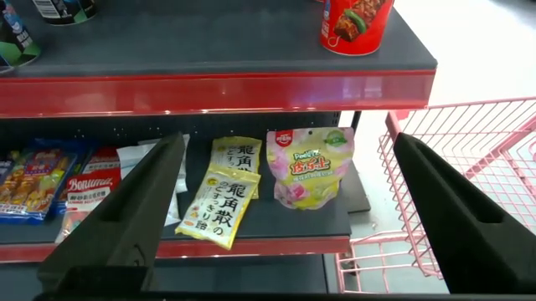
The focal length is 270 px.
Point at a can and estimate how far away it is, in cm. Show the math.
Pixel: (354, 21)
Edges: (322, 27), (384, 27)
Span in pixels = 384 - 322 = 62 px
Real span: about 6.3 cm
Depth = focal length * real span / span in pixels = 270 * 6.3 / 62 = 27.4 cm
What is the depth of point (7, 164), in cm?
70.9
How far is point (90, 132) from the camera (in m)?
0.76
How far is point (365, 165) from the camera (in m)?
1.38
